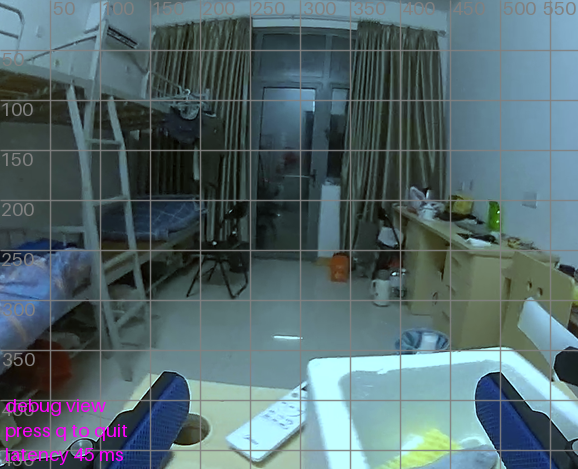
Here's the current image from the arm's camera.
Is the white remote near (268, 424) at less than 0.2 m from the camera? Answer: No.
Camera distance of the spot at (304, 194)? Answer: Its depth is about 3.52 m.
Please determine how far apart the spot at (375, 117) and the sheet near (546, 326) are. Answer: I'd say 3.32 m.
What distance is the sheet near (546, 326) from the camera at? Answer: Looks like 0.14 m.
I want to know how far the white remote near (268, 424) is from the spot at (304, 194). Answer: About 3.26 m.
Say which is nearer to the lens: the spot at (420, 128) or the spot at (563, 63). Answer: Should be the spot at (563, 63).
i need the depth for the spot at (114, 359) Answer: The depth is 1.59 m.
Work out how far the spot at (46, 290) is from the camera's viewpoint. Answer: 0.99 m or so.
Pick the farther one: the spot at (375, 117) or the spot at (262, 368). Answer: It would be the spot at (375, 117).
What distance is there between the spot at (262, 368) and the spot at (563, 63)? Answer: Around 2.32 m, point to point.
